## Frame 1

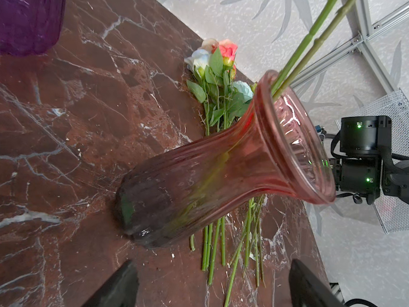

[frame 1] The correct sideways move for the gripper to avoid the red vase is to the left.
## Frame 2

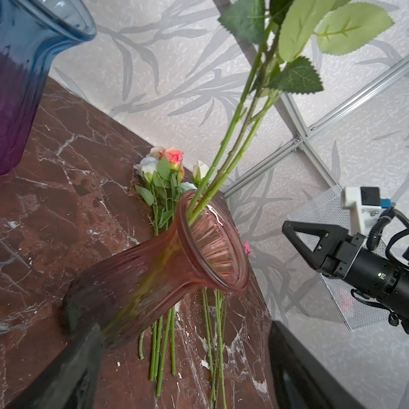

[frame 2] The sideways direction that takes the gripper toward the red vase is left.
